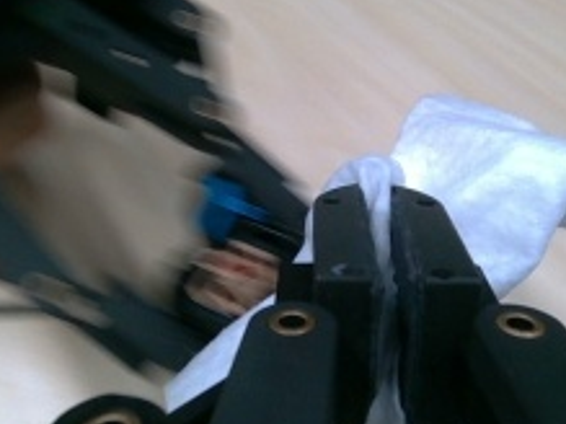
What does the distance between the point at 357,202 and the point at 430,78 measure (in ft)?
0.60

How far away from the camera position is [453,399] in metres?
0.07

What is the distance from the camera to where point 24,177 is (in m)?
0.22

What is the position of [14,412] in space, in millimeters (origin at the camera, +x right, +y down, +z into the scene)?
(-78, 58, 169)

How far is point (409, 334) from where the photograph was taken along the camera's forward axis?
0.07m

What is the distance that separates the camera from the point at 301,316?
68mm

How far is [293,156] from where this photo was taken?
22.6 cm

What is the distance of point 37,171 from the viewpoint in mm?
224

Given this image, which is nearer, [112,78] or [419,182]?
[419,182]

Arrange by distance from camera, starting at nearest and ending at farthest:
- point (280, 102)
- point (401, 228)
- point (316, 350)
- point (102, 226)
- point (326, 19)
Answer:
point (316, 350) → point (401, 228) → point (102, 226) → point (280, 102) → point (326, 19)

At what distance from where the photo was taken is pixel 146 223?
20.8cm

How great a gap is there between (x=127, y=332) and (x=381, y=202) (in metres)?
0.06

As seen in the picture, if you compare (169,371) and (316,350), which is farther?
(169,371)

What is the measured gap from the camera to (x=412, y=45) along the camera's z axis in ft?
0.88

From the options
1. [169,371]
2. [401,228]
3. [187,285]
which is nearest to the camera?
[401,228]

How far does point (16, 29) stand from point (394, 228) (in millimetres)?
95

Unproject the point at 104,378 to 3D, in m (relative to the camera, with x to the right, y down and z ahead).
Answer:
(-0.053, 0.050, 0.174)

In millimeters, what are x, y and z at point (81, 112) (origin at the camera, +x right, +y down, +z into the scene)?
(-86, -43, 244)

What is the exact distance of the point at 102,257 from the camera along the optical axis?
200 mm

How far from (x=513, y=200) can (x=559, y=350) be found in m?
0.04

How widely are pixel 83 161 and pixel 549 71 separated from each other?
211 millimetres

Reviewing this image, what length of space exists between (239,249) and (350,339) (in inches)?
2.85

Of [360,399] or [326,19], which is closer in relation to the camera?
[360,399]
